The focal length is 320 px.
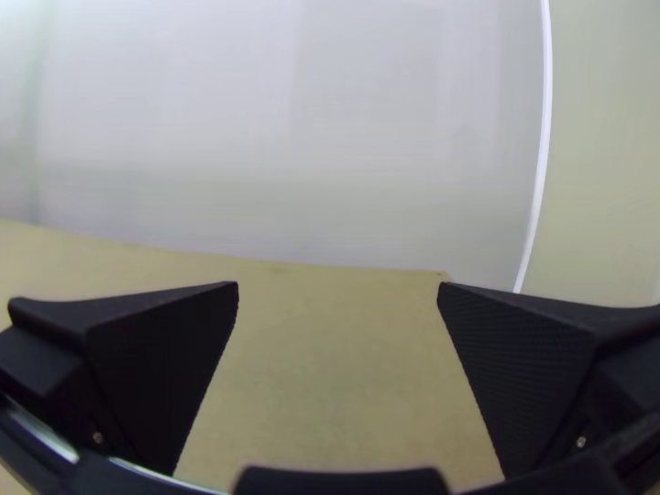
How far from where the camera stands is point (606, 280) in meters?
0.521

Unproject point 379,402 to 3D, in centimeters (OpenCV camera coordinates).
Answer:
(4.2, 14.1, 25.7)

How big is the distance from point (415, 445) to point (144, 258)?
0.505m

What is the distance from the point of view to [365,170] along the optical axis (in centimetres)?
60.5

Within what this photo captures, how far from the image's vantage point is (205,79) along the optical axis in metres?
0.532

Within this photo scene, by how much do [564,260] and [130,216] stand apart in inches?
40.67

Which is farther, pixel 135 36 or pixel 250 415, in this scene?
pixel 135 36

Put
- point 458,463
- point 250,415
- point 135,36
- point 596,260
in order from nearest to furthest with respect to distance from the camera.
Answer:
point 458,463 < point 250,415 < point 135,36 < point 596,260

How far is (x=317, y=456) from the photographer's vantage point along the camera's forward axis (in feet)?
0.641

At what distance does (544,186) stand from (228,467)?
0.798 m

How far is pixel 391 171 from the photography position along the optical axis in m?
0.609

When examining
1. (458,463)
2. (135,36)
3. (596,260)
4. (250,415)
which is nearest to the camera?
(458,463)

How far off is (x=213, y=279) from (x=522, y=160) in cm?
68.7

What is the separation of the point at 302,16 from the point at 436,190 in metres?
0.458

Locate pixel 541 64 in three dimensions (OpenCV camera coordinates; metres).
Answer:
(0.509, -0.424, 0.532)

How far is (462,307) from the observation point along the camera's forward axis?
0.295 ft

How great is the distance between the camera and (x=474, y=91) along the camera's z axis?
1.829 feet

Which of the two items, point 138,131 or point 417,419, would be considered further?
point 138,131

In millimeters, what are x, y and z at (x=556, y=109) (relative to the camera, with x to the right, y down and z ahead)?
(536, -309, 546)

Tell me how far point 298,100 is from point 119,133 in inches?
16.33

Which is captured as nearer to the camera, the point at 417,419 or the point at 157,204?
the point at 417,419

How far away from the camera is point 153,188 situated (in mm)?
598

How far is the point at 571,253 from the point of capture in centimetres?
60.1
